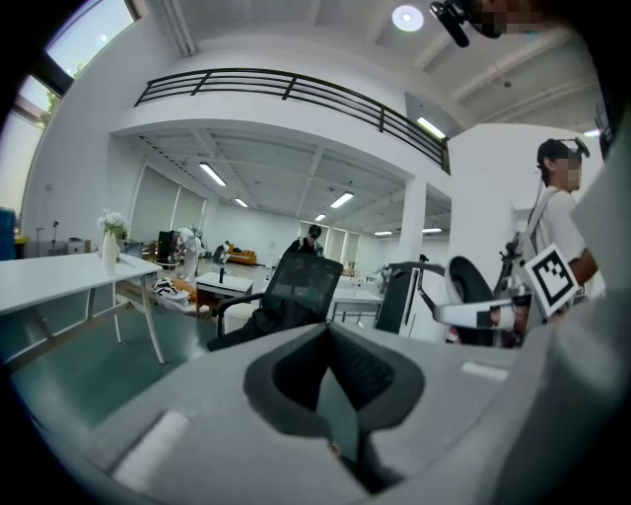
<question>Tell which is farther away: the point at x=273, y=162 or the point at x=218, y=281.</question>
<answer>the point at x=273, y=162</answer>
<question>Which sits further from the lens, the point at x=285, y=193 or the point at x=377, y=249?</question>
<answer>the point at x=377, y=249</answer>
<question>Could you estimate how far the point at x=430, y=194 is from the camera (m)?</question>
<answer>2.71 m</answer>
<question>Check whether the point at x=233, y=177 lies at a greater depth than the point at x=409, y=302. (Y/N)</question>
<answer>Y</answer>
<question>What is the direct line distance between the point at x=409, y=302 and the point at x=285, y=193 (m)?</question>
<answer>4.40 m</answer>
